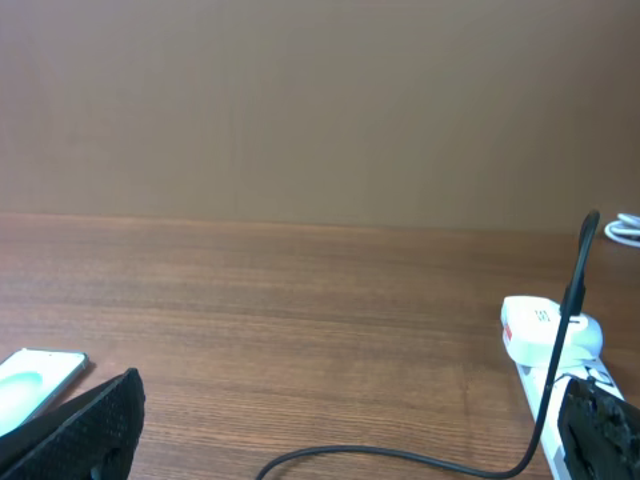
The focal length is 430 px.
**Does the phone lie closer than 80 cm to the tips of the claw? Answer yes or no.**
Yes.

